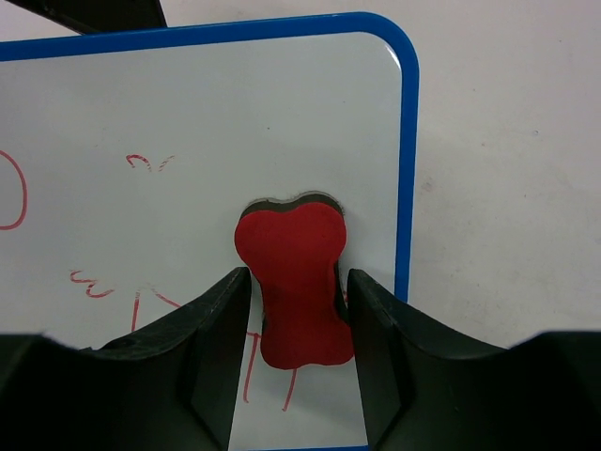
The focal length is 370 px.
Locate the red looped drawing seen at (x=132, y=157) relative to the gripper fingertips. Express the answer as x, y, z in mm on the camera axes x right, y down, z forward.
(-57, -43, -16)
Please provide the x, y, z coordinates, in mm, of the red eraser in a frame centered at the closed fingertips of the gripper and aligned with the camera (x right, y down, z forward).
(0, -13, -21)
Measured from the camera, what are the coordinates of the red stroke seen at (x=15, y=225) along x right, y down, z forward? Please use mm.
(-113, 0, 146)
